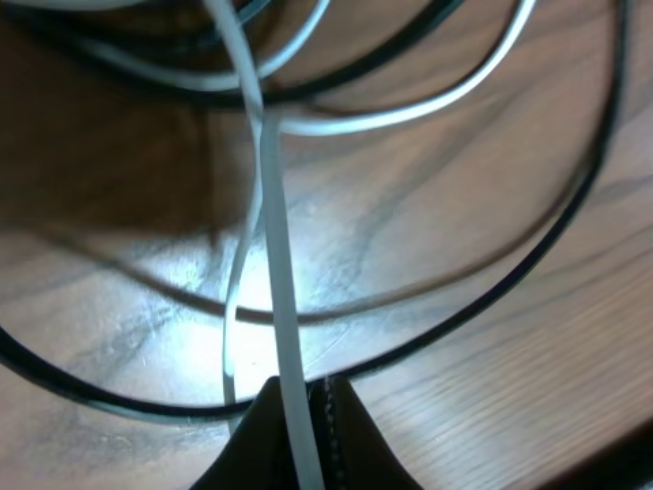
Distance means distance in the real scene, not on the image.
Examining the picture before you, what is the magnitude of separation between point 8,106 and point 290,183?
0.07 meters

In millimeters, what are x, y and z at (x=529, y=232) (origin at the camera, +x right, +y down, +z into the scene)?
(76, -5, 169)

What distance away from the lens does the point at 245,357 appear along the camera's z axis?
147 millimetres

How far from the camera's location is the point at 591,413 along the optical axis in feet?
0.74

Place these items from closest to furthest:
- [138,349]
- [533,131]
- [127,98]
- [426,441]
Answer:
1. [127,98]
2. [138,349]
3. [533,131]
4. [426,441]

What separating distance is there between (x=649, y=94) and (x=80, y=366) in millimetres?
216

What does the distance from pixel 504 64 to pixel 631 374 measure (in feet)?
0.58

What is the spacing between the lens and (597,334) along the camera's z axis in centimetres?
20.4

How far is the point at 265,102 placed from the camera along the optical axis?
0.12m

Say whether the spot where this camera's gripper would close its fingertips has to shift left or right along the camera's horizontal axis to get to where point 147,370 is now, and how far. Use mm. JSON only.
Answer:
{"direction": "left", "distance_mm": 52}

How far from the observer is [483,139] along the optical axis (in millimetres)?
149

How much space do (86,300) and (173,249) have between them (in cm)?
2.8

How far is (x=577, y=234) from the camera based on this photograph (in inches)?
7.00

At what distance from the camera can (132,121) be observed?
0.11 m

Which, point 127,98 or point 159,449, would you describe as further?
point 159,449

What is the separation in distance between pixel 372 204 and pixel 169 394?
0.297 ft

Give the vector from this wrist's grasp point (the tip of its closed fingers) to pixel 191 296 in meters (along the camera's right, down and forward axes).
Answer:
(-0.037, -0.018, 0.038)

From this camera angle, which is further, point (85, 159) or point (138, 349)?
point (138, 349)

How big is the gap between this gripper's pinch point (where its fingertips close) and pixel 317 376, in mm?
66

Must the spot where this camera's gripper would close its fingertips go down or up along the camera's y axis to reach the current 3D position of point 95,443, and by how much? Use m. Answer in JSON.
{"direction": "down", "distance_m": 0.031}

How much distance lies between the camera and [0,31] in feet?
0.32

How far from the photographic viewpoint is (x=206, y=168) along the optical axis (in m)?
0.12

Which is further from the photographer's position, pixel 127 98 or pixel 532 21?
pixel 532 21

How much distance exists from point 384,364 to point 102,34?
0.452 ft

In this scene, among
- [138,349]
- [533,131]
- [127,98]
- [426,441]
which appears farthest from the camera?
[426,441]

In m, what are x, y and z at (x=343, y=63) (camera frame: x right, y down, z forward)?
(0.005, -0.051, 0.125)

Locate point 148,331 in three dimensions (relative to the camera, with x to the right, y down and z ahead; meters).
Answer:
(-0.054, 0.026, 0.133)
